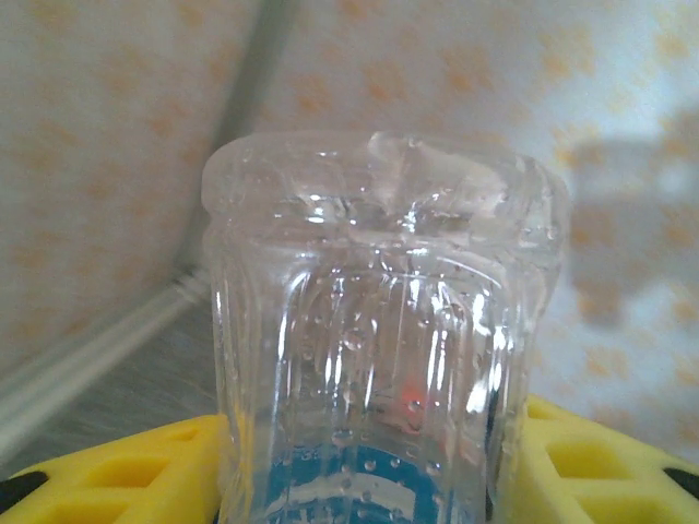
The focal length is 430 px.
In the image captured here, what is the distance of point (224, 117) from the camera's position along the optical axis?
56.2 centimetres

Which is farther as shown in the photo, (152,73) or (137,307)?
(137,307)

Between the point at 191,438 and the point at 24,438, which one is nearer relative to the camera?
the point at 191,438

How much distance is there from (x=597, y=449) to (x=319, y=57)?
0.525m

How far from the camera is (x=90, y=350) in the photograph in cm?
55.2

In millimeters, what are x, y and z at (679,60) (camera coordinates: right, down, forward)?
(304, -183, 386)

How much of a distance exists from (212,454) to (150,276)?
0.675 m

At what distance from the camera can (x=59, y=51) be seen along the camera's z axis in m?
0.311

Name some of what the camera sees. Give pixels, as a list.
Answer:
- clear blue-labelled bottle [382, 328]

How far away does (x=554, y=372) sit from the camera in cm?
57.8

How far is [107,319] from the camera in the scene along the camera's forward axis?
1.990 feet

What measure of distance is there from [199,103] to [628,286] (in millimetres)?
545

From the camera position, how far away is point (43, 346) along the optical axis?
0.541 metres

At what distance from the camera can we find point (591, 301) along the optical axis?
517 mm

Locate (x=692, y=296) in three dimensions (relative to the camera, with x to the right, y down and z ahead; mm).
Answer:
(386, 37, 471)

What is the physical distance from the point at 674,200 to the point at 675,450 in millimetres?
349

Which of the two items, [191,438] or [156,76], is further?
[156,76]

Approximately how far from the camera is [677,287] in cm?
47.3
